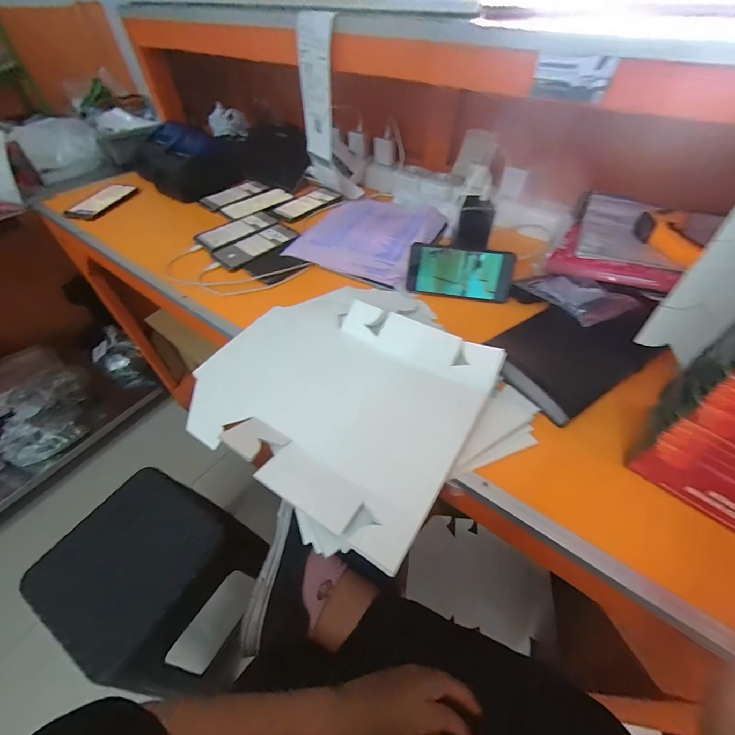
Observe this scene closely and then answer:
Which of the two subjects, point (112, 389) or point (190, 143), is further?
point (112, 389)

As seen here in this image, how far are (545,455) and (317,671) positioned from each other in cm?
36.0

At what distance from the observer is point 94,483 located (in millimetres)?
1330

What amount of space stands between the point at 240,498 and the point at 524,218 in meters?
1.182

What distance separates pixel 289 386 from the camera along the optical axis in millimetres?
469

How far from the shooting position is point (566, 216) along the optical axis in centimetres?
62.9

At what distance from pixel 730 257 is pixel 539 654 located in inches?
33.99

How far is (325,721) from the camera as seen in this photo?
1.147 feet

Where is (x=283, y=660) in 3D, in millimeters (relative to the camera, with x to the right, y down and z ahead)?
(-95, 332, 382)

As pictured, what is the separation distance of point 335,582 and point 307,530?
0.148 m

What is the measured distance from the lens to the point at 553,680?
452mm

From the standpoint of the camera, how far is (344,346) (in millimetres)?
487

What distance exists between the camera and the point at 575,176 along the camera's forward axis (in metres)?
0.604

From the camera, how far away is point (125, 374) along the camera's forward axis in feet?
4.604

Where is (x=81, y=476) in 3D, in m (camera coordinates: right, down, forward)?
(-1.091, 0.417, 1.288)

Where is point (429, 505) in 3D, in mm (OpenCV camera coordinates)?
(60, 133, 326)

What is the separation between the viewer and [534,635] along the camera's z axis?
77.2 centimetres

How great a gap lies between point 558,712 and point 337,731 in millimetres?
294

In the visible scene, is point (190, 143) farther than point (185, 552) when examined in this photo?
Yes

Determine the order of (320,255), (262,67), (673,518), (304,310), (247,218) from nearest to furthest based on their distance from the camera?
(673,518) → (304,310) → (320,255) → (247,218) → (262,67)

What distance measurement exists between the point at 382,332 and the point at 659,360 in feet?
1.187

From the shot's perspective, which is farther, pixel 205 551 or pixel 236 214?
pixel 236 214

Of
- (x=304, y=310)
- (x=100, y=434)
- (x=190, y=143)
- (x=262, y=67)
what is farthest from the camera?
(x=100, y=434)
